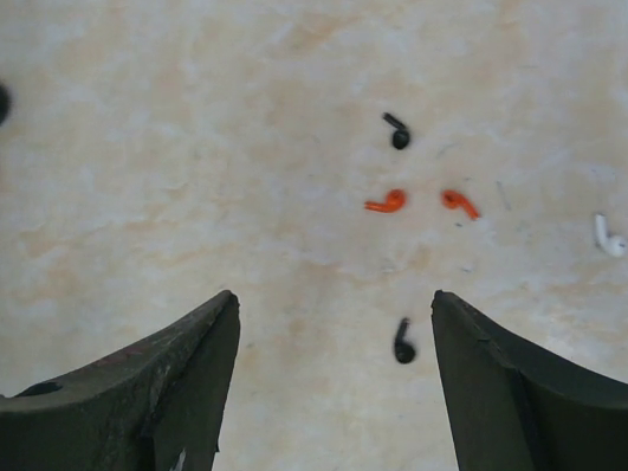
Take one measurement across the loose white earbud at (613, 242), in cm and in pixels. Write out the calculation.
Physical span ~ 2.8 cm
Opposite edges: (595, 224), (624, 254)
Span in the image = sqrt((624 - 595)**2 + (254 - 224)**2) = 42 px
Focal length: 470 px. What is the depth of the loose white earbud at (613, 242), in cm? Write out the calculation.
Distance = focal length * physical span / span in the image = 470 * 2.8 / 42 = 31.3 cm
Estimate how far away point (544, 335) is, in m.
0.331
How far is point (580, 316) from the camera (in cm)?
32.7
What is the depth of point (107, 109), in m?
0.419
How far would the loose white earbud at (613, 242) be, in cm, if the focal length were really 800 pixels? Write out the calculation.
Distance = focal length * physical span / span in the image = 800 * 2.8 / 42 = 53.3 cm
